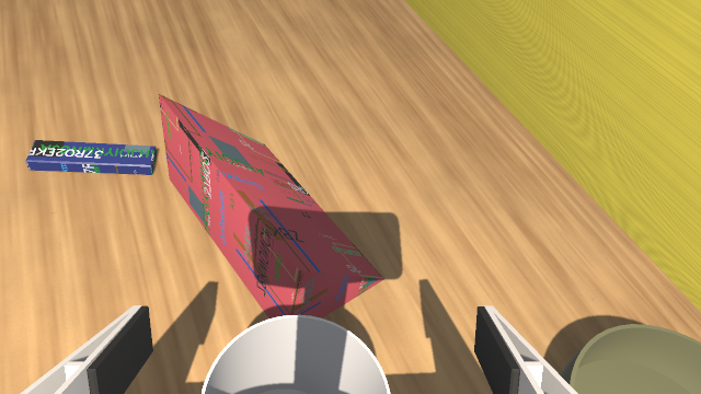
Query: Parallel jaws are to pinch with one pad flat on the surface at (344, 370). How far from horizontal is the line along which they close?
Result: 1°
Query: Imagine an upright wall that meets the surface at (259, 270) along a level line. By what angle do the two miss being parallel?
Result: 0°
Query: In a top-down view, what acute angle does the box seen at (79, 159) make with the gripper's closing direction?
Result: 7°
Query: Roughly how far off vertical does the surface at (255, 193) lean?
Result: 46°
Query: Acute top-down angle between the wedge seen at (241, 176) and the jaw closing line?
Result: 51°
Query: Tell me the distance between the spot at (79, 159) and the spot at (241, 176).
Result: 11.8cm
